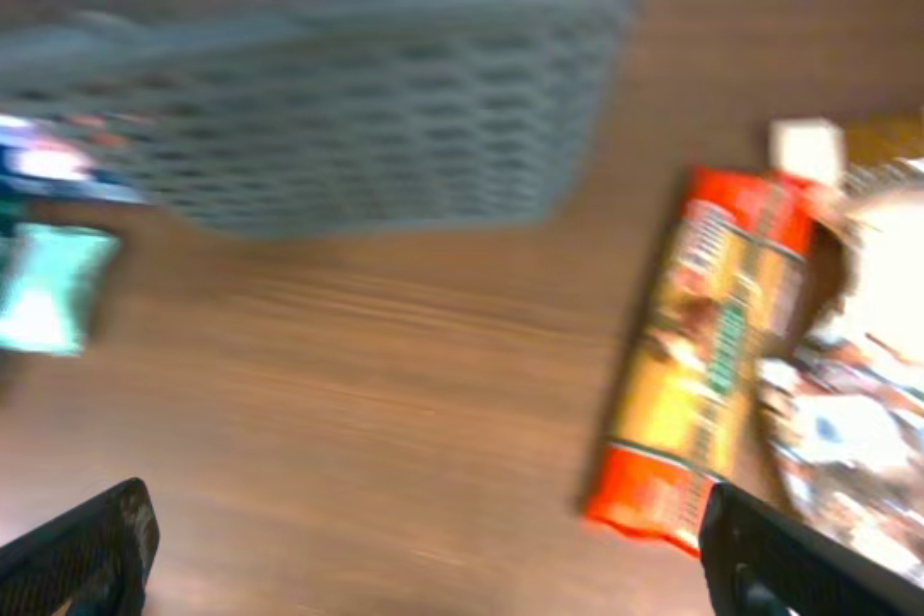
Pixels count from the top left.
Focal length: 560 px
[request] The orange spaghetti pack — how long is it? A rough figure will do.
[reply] It's 28 cm long.
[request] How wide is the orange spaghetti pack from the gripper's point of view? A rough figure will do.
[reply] Maybe 8 cm.
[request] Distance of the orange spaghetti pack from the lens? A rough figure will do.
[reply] Roughly 41 cm from the viewpoint.
